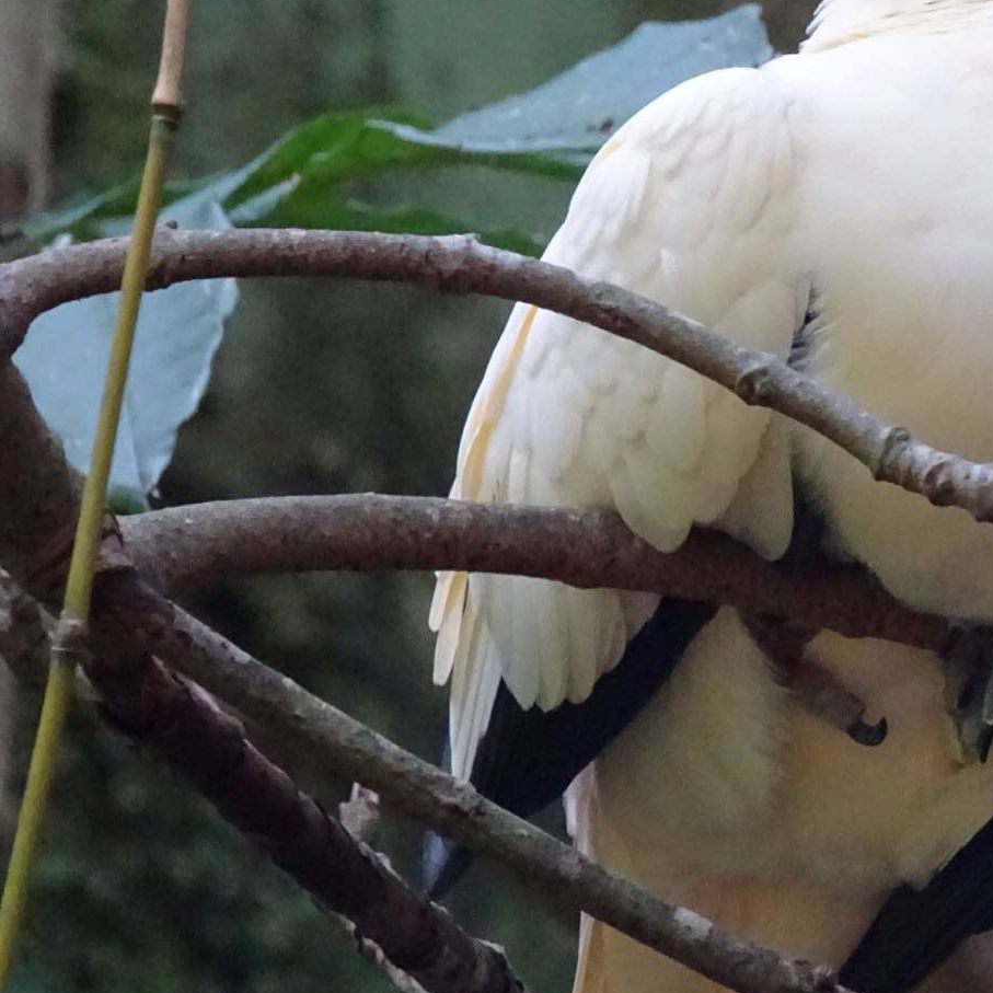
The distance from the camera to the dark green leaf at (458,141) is 77cm.
